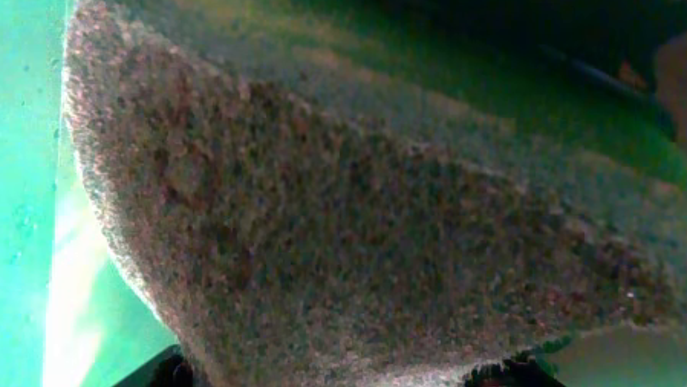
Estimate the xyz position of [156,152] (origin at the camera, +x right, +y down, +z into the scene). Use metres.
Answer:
(-0.025, -0.006, 0.067)

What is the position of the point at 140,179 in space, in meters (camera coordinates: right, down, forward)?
(-0.029, -0.002, 0.070)

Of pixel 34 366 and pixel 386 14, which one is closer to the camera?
pixel 386 14

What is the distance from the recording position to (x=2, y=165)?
0.099m

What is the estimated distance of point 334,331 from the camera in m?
0.069

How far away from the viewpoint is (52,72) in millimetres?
85

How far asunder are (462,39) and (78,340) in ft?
0.384

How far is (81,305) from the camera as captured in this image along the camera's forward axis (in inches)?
4.62

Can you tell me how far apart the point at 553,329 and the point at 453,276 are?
0.56 inches

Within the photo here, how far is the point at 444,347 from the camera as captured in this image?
0.219 ft

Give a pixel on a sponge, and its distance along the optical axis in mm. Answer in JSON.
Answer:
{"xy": [355, 213], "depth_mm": 61}

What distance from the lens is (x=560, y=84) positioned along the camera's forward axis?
0.221ft

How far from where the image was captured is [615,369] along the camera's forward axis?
0.293 ft

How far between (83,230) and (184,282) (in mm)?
43

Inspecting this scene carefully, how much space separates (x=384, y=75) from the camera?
62mm

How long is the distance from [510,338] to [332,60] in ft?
0.138

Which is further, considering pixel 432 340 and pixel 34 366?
pixel 34 366
